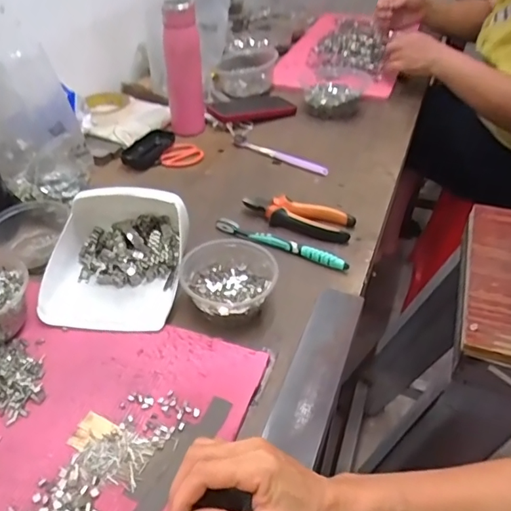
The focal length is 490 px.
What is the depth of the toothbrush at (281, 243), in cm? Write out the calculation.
Opposite edges: (216, 222), (349, 266)
Real size across the view ≈ 18.1 cm
Apparent size = √((349 − 216)² + (266 − 222)²) = 140 px
Depth = focal length × real size ÷ apparent size = 490 × 18.1 ÷ 140 = 63.4 cm
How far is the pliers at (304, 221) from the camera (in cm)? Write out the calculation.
Opposite edges: (242, 201), (350, 234)
Real size across the view ≈ 15.4 cm
Apparent size = √((350 − 242)² + (234 − 201)²) = 113 px
Depth = focal length × real size ÷ apparent size = 490 × 15.4 ÷ 113 = 66.8 cm
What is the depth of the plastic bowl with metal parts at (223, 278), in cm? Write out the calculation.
Opposite edges: (179, 278), (277, 278)
Real size across the view ≈ 11.0 cm
Apparent size = 277 − 179 = 98 px
Depth = focal length × real size ÷ apparent size = 490 × 11.0 ÷ 98 = 55.0 cm
